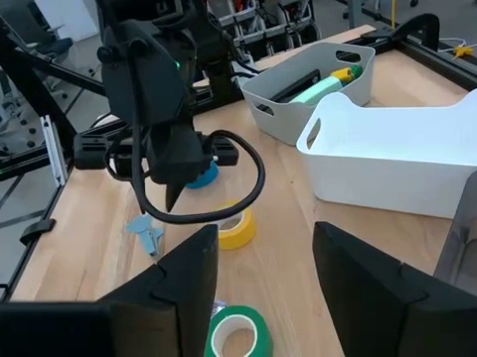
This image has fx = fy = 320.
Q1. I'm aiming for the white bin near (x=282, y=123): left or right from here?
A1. right

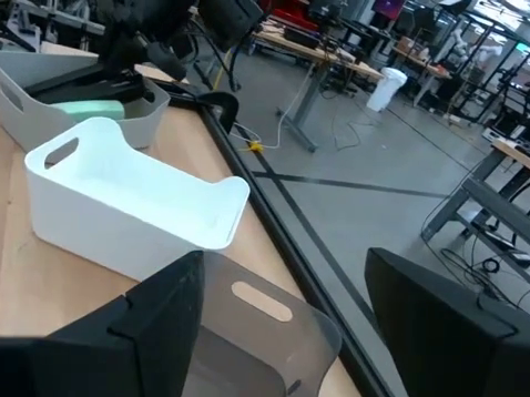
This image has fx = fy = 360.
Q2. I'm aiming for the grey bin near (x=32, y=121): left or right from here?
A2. left

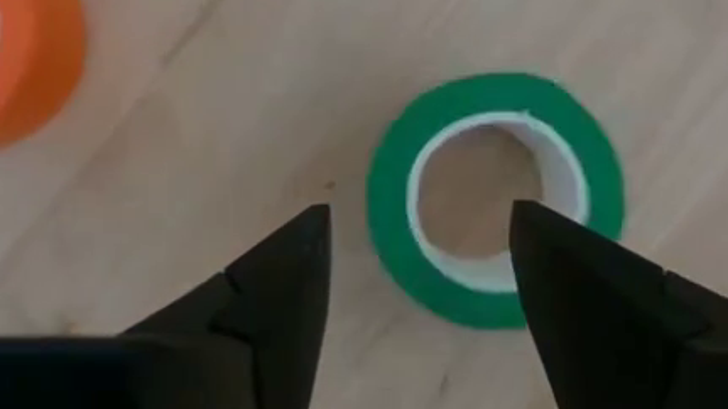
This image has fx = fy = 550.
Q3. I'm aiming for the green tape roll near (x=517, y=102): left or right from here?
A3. right

